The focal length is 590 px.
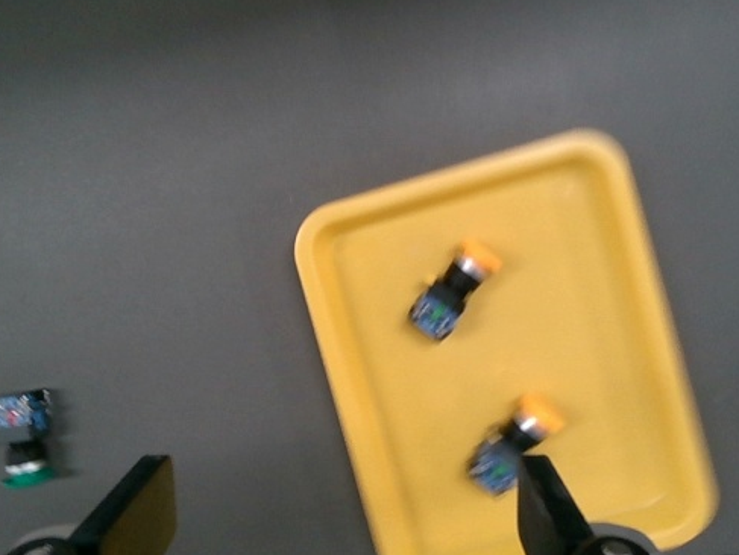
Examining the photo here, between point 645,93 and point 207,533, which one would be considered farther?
point 207,533

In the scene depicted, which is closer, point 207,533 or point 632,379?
point 632,379

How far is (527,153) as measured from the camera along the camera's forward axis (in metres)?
0.452

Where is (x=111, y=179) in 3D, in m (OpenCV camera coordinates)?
(-0.222, -0.084, 0.503)

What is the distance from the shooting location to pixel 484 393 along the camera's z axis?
0.491m

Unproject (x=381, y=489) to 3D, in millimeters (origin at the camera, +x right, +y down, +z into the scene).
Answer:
(10, 172, 480)

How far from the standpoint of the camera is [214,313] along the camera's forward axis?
1.656 ft

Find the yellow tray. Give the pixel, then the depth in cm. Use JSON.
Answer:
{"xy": [384, 404], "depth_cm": 49.7}

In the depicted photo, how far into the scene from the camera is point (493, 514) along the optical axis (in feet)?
1.634

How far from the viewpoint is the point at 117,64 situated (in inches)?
19.50

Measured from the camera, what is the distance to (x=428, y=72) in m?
0.477

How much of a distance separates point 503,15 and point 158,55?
28.8 cm

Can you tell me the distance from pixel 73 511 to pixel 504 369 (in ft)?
1.321

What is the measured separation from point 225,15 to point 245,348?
0.280 m

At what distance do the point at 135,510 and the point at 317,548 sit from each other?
42.6cm

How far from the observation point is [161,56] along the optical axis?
19.38 inches

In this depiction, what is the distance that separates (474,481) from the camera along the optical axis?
19.57 inches
